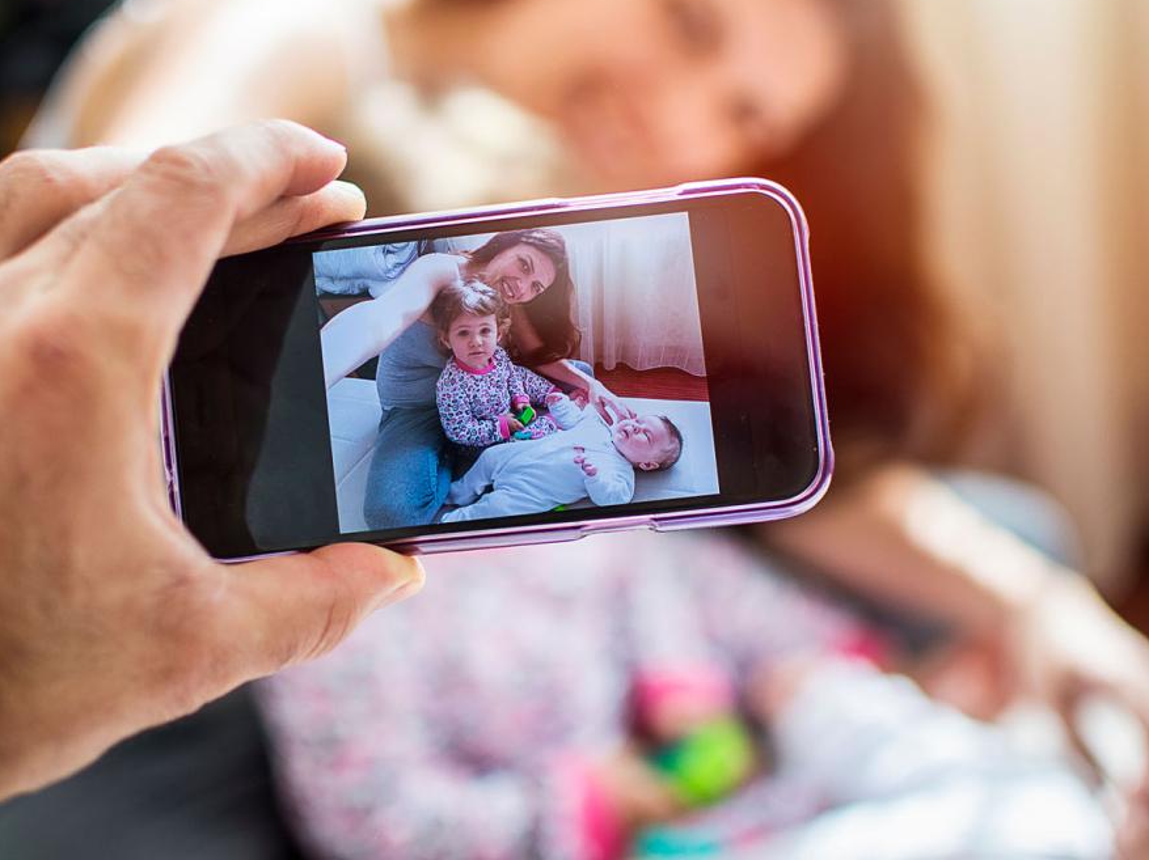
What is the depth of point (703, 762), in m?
0.841
